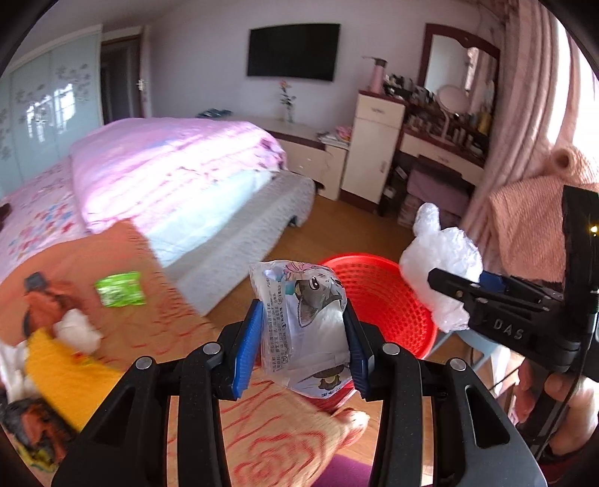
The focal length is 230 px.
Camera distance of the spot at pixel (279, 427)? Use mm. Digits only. 140
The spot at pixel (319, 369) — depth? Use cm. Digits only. 9.5
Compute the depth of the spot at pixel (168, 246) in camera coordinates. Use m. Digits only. 0.665
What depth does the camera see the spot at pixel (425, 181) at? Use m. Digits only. 1.279
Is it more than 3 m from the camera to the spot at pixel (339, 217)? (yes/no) No.
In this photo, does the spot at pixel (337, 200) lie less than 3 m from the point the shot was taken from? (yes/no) Yes.
